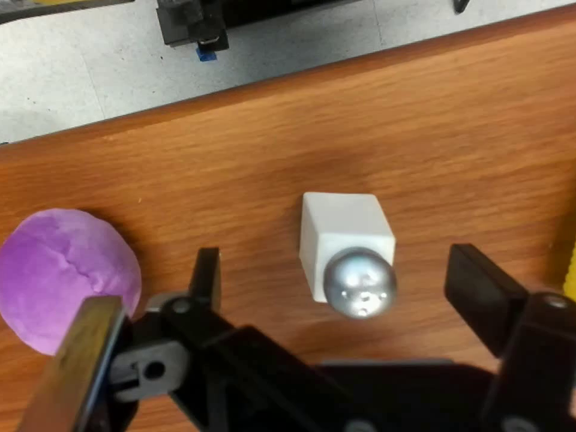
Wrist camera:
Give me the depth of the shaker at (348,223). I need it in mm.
174 millimeters
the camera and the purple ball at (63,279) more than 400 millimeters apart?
No
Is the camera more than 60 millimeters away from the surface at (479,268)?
Yes
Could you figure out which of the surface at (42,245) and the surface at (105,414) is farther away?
The surface at (42,245)
